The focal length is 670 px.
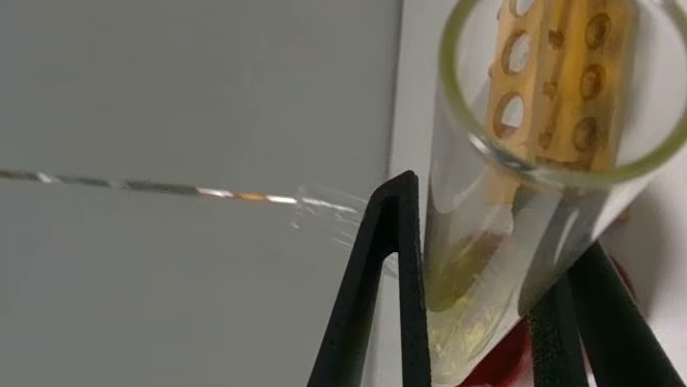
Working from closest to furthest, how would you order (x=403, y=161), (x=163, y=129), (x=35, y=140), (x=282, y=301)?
1. (x=35, y=140)
2. (x=163, y=129)
3. (x=282, y=301)
4. (x=403, y=161)

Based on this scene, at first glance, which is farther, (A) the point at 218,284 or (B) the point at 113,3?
(A) the point at 218,284

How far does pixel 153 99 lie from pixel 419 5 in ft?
0.70

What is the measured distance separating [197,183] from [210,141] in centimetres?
2.9

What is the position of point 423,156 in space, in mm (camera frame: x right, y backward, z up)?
(61, -498, 27)

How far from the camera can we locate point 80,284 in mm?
415

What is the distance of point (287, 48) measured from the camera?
48.3 cm

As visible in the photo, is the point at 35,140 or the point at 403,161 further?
the point at 403,161

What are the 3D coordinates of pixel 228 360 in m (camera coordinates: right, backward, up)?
(-0.077, -0.466, -0.115)

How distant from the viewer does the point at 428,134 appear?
49.6 cm

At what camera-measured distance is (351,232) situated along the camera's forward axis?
51.7cm

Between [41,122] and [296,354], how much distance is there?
229mm

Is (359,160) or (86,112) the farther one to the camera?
(359,160)

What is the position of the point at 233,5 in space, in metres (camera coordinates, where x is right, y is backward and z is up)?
(-0.071, -0.461, 0.125)

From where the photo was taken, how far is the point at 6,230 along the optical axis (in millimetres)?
394

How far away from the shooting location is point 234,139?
0.46m

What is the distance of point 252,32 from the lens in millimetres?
469

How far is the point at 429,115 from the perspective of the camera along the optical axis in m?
0.50

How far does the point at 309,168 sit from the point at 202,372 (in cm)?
16.0

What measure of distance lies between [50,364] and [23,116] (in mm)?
144

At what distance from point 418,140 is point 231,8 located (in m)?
0.16

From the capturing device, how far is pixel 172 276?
444 millimetres

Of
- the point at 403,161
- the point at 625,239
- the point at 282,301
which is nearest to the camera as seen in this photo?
the point at 625,239
